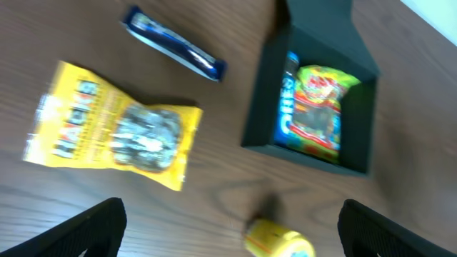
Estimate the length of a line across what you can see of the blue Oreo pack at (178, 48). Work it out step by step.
Physical size ≈ 14.6 cm
Opposite edges: (126, 15), (222, 76)
Size in pixels = sqrt((222 - 126)^2 + (76 - 15)^2) = 114 px
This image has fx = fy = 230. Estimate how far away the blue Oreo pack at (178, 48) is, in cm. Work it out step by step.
Distance from the camera = focal length * physical size / size in pixels = 230 * 14.6 / 114 = 29.5 cm
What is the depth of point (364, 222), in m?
0.078
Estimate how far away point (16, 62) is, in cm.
25.3
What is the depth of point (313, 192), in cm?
41.7
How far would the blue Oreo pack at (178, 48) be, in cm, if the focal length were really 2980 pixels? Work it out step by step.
Distance from the camera = focal length * physical size / size in pixels = 2980 * 14.6 / 114 = 381.6 cm
